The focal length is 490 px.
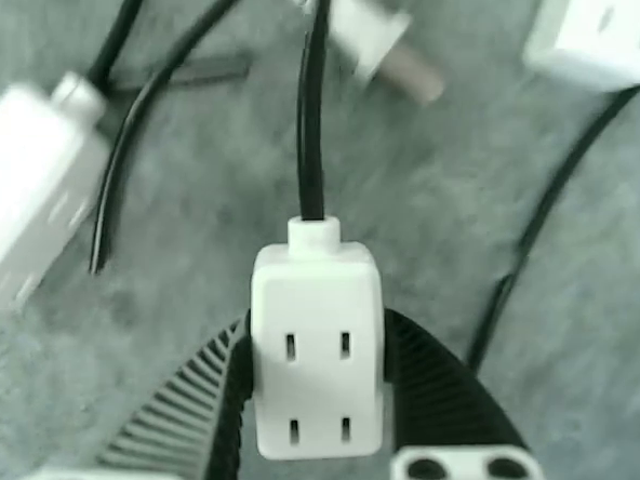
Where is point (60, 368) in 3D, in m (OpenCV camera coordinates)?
(-0.072, 0.035, 0.135)

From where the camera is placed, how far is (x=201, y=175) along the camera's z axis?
132 mm

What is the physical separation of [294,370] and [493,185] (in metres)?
0.079

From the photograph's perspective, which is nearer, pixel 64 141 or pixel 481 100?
pixel 64 141

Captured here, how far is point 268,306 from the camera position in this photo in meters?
0.105

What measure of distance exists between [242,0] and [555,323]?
5.07 inches

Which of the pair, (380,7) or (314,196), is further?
(380,7)

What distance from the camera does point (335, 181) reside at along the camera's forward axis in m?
0.136

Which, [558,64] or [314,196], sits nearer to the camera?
[314,196]

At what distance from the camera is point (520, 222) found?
5.66 inches

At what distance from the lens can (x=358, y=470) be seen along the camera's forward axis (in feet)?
0.494

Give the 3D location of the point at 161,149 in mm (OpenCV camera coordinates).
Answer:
(-42, -24, 129)

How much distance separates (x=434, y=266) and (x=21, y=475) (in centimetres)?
13.3

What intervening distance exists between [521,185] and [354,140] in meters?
0.051

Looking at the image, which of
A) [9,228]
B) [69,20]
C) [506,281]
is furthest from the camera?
[506,281]

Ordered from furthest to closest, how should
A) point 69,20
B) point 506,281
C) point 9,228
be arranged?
1. point 506,281
2. point 69,20
3. point 9,228

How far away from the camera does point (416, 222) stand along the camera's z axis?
0.140m

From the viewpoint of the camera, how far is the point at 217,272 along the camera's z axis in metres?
0.136

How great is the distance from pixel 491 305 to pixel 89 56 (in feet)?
0.426

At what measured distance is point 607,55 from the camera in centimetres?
11.9

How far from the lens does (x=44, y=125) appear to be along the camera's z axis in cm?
10.1

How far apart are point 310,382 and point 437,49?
93 mm

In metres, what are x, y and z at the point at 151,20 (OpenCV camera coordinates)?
(-0.042, -0.055, 0.124)
